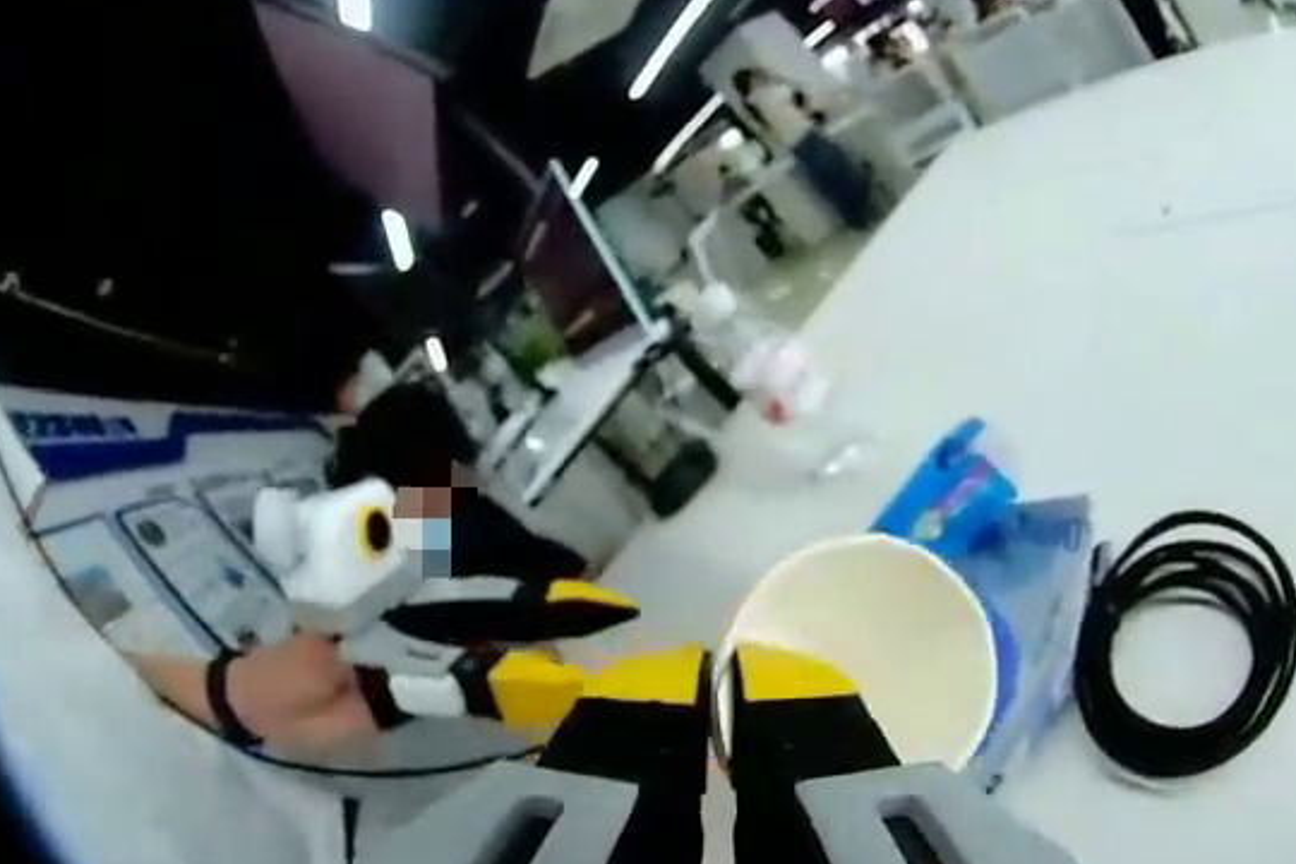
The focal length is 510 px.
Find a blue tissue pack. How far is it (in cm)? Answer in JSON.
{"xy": [1023, 550], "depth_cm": 20.5}
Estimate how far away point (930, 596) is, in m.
0.112
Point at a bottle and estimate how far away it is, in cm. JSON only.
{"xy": [757, 351], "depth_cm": 36.1}
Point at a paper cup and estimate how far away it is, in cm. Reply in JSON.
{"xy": [867, 603], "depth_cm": 11.1}
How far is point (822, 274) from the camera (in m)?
3.488
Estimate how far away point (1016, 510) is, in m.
0.211
